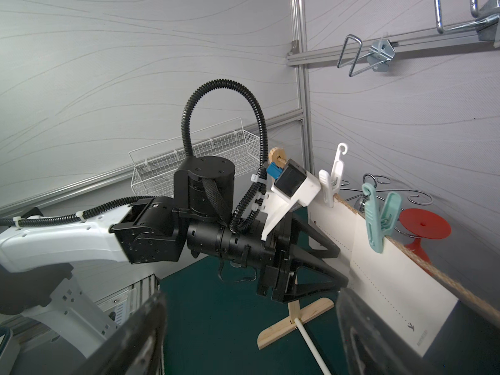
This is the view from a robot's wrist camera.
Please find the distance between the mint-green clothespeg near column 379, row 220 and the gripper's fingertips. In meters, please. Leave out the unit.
0.151

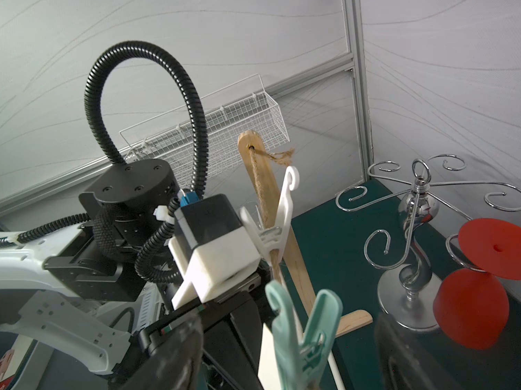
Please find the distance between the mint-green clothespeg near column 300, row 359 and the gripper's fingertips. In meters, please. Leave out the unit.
0.012

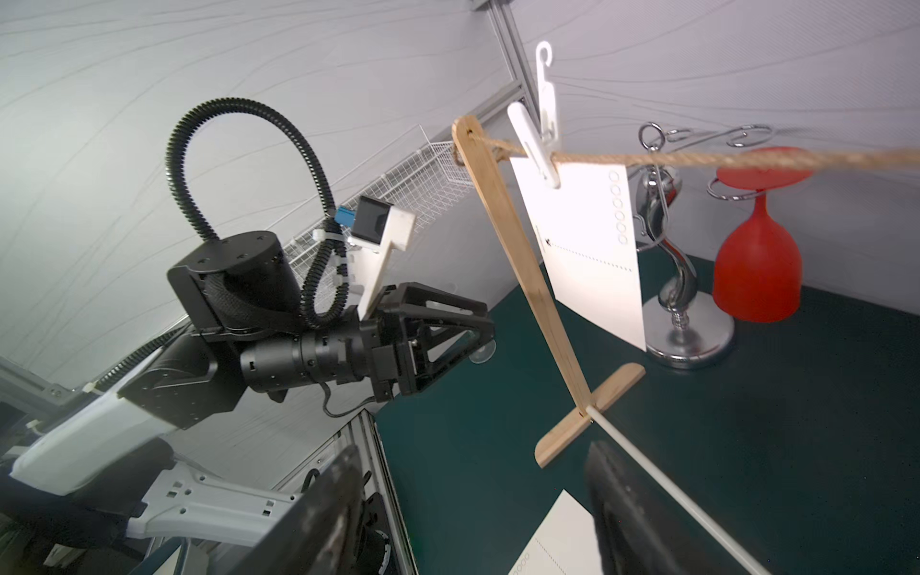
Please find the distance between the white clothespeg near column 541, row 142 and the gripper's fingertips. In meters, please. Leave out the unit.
0.183

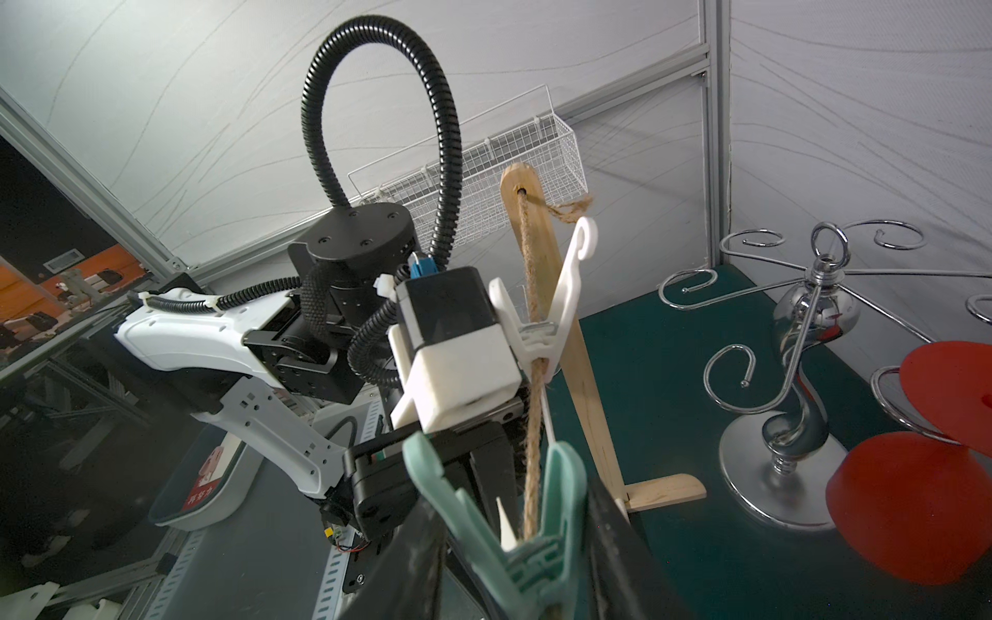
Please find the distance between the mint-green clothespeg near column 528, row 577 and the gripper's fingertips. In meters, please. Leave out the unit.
0.022

